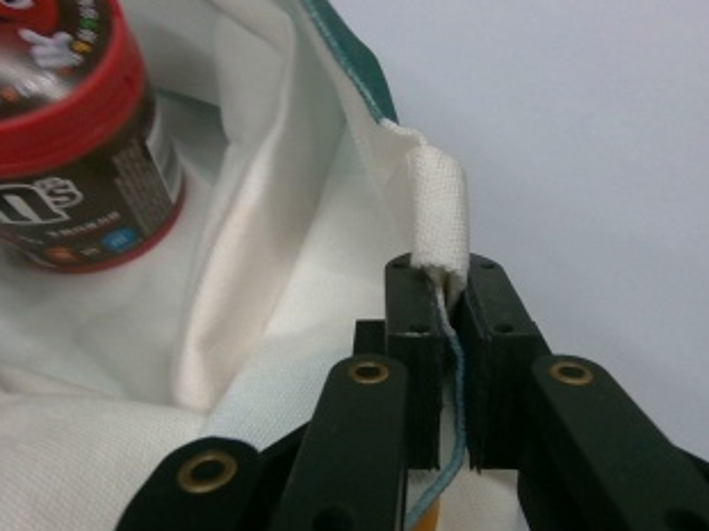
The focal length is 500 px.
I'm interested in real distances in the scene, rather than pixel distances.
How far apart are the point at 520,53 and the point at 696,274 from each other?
0.451 ft

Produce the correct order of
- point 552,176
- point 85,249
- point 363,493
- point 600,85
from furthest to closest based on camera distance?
1. point 600,85
2. point 552,176
3. point 85,249
4. point 363,493

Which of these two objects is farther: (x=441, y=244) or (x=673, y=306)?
(x=673, y=306)

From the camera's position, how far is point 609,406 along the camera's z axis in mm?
61

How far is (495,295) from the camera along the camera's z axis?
0.281 ft

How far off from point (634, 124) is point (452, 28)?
0.104 metres

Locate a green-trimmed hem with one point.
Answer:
(354, 67)

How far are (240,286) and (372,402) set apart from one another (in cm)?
9.3

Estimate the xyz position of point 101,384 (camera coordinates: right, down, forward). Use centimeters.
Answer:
(-7.9, 3.7, 16.2)

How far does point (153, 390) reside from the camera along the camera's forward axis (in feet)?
0.532

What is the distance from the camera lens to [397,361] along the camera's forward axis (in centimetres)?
7.7

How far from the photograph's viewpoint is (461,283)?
92 mm

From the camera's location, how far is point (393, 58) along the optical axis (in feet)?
0.778

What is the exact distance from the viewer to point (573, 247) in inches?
7.96

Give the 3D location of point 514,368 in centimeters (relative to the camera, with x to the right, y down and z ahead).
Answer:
(2.4, 1.6, 7.4)

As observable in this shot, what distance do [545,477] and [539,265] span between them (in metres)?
0.142

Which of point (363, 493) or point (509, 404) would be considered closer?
point (363, 493)

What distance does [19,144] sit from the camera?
0.118 metres
